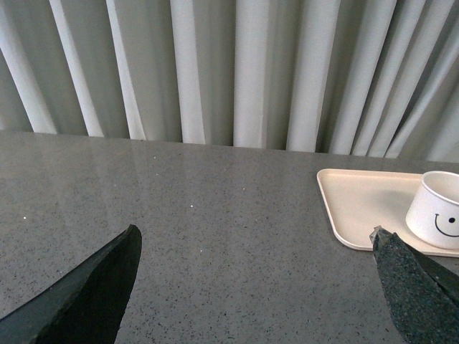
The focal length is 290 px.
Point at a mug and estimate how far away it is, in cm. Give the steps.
Position in the image: (432, 216)
Edge pixels: (432, 171), (432, 244)
Size in pixels = 244 - 171 = 73 px
Real size ~ 10.9 cm
Distance = focal length * real size / size in pixels = 290 * 10.9 / 73 = 43.3 cm
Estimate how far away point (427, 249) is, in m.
0.420
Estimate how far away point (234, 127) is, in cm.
69.8
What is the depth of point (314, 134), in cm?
67.6
